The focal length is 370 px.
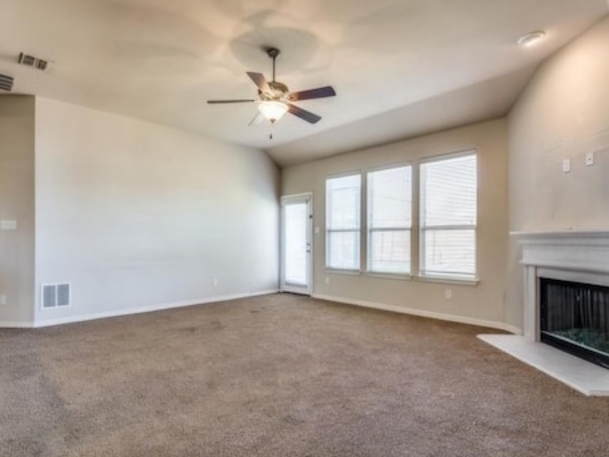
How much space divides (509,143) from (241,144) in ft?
14.8

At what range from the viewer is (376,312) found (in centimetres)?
592

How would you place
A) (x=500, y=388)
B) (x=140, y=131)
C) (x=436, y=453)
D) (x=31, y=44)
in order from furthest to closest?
(x=140, y=131) > (x=31, y=44) > (x=500, y=388) > (x=436, y=453)

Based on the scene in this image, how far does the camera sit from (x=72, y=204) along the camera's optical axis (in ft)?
16.3

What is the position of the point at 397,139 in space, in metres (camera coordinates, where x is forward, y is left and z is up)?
(6.10, -1.48, 1.42)

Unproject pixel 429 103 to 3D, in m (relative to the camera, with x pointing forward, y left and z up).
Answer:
(5.06, -1.64, 1.64)

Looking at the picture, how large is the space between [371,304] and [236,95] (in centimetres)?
398

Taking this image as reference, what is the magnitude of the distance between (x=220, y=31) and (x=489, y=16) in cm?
226

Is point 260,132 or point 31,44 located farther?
point 260,132

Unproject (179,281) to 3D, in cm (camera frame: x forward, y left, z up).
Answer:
(618, 216, -92)

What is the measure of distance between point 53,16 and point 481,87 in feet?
14.6

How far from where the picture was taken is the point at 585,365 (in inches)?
135

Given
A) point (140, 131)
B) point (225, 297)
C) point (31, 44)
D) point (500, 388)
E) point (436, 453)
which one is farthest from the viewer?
point (225, 297)

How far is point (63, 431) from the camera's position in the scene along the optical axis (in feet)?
6.81

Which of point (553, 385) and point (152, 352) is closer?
point (553, 385)

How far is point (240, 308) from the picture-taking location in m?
6.06

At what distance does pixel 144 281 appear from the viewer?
18.8ft

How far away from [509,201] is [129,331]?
201 inches

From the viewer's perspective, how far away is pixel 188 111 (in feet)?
17.5

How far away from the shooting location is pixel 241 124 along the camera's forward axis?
6005 mm

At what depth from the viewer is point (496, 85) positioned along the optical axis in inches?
179

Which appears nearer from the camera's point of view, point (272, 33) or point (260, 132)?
point (272, 33)

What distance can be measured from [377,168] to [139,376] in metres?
4.90
